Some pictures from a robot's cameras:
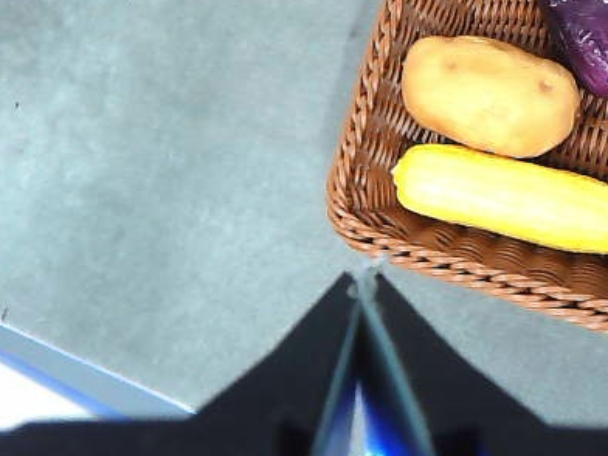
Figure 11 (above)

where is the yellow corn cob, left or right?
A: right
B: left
A
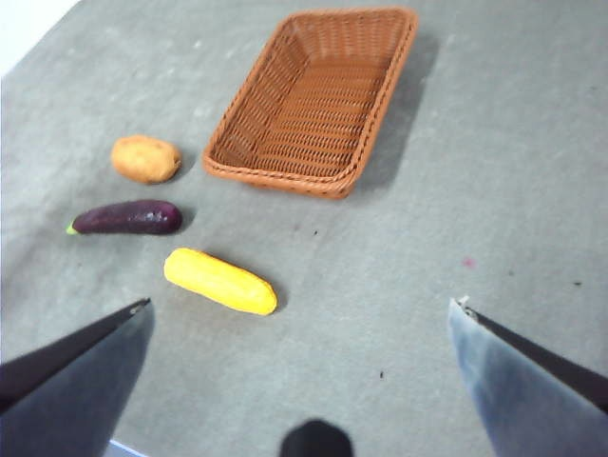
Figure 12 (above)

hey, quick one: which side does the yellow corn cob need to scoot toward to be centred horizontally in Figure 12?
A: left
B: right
B
